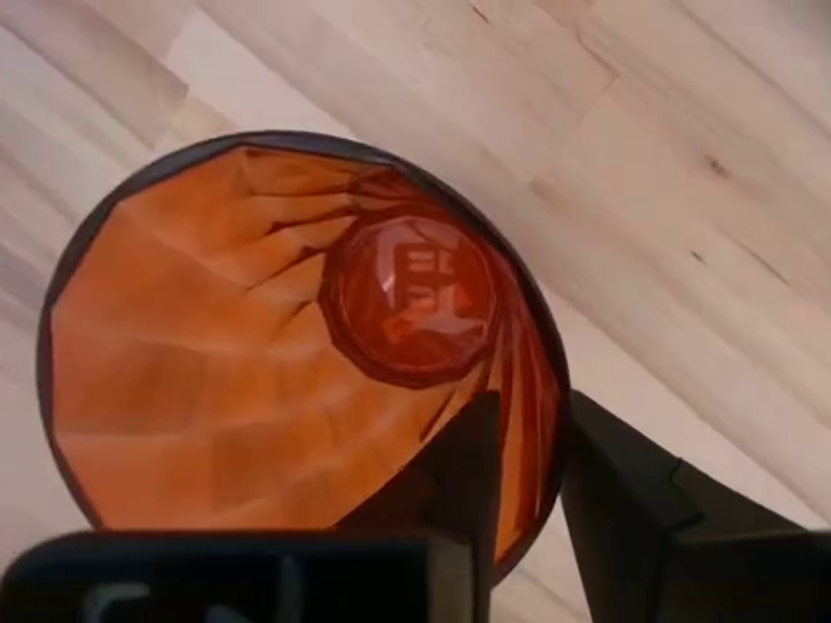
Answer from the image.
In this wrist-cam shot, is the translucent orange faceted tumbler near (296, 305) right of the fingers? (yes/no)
no
